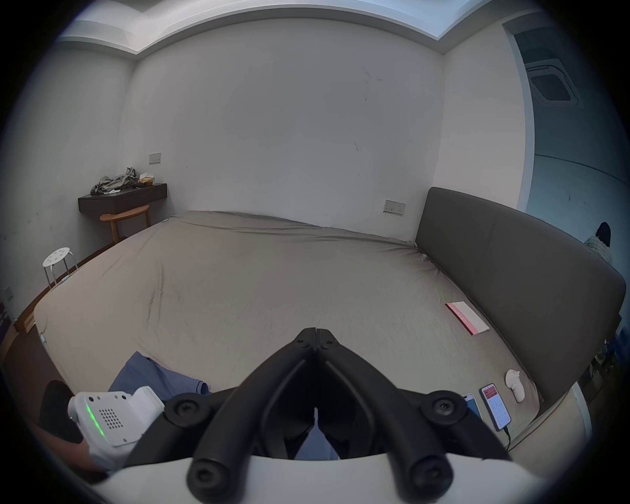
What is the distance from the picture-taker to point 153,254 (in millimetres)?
682

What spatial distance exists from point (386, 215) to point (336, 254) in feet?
2.201

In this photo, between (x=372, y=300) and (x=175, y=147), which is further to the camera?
(x=175, y=147)

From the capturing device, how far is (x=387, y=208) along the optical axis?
1.375 meters

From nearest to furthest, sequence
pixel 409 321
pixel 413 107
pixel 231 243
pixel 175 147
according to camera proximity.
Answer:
pixel 409 321
pixel 231 243
pixel 413 107
pixel 175 147

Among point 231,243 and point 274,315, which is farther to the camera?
point 231,243

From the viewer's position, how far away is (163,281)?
549mm

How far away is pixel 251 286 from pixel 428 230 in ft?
4.172

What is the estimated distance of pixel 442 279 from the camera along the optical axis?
919 mm

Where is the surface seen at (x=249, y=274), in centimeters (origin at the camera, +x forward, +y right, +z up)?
(70.7, -25.6, -8.7)

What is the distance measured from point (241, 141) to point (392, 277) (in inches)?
54.26

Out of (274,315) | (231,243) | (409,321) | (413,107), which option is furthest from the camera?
(413,107)

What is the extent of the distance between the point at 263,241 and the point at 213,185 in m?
0.786

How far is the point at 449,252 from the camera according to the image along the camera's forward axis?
0.967 m

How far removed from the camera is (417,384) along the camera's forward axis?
35.0 centimetres

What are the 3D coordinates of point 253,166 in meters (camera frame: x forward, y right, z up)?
(1.266, -0.459, 0.651)

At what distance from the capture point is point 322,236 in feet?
4.000

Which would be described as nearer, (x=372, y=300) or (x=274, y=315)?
(x=274, y=315)

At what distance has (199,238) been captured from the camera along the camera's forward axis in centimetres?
92.8

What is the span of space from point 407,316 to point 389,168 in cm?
110.6

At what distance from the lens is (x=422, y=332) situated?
20.80 inches

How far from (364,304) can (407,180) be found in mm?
1121

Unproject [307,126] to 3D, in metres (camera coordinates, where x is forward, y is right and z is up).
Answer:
(1.144, -0.053, 0.903)
